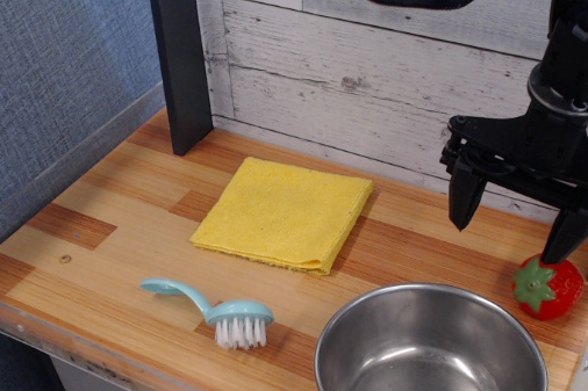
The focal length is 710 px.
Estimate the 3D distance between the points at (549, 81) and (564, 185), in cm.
7.1
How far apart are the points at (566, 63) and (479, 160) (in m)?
0.079
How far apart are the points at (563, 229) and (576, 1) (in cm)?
11.7
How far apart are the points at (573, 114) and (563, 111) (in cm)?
0.5
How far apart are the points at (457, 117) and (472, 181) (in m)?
0.036
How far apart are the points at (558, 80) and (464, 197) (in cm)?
9.2
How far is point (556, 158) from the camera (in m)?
0.355
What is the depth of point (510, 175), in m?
0.386
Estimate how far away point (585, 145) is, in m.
0.376
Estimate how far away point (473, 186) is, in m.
0.391
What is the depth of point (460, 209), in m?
0.410
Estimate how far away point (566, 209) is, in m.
0.377
